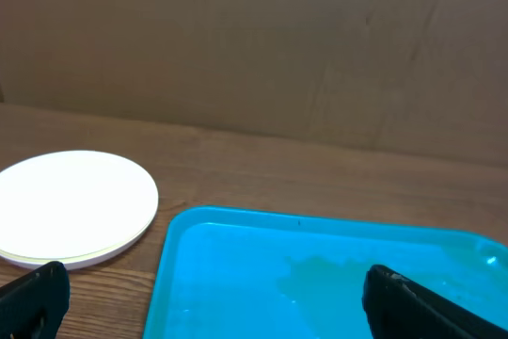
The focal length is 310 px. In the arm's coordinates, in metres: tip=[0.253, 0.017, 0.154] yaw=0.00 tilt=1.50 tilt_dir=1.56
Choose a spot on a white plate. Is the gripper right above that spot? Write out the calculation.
White plate: pixel (63, 207)
Where the gripper would land: below the image
Error right in the image ≈ -0.159 m
Error up in the image ≈ 0.222 m
Image right, in the arm's axes = (cos(yaw), sin(yaw)) = (cos(0.00), sin(0.00)) = (1.000, 0.000)
Image up, in the arm's axes = (-sin(yaw), cos(yaw)) = (0.000, 1.000)
Move = error right × image right + error up × image up = -0.159 × (1.000, 0.000) + 0.222 × (0.000, 1.000) = (-0.159, 0.222) m
New position = tip + move = (0.253, 0.017) + (-0.159, 0.222) = (0.094, 0.239) m
Distance to move = √((-0.159)² + 0.222²) = 0.273 m
Lined up (within 0.02 m)? 0.273 ≥ 0.02, so no
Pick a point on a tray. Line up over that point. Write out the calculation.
Tray: pixel (262, 272)
Where the gripper would land: below the image
Error right in the image ≈ 0.070 m
Error up in the image ≈ 0.150 m
Image right, in the arm's axes = (cos(yaw), sin(yaw)) = (cos(0.00), sin(0.00)) = (1.000, 0.000)
Image up, in the arm's axes = (-sin(yaw), cos(yaw)) = (0.000, 1.000)
Move = error right × image right + error up × image up = 0.070 × (1.000, 0.000) + 0.150 × (0.000, 1.000) = (0.070, 0.150) m
New position = tip + move = (0.253, 0.017) + (0.070, 0.150) = (0.323, 0.167) m
Distance to move = √(0.070² + 0.150²) = 0.166 m
Lined up before moving (within 0.02 m)? 0.166 ≥ 0.02, so no
